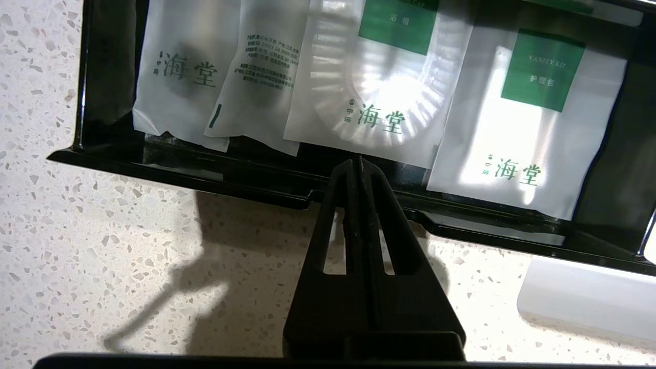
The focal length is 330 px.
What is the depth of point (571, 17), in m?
0.123
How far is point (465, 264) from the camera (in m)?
0.177
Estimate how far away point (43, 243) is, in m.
0.165
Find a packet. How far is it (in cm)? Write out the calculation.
Position in the image: (192, 26)
Edge pixels: (140, 68), (225, 75)
Apparent size = √((225 - 140)² + (75 - 68)²) = 85 px
Real size ≈ 3.4 cm
Distance from the camera = focal length × real size / apparent size = 330 × 3.4 / 85 = 13.2 cm
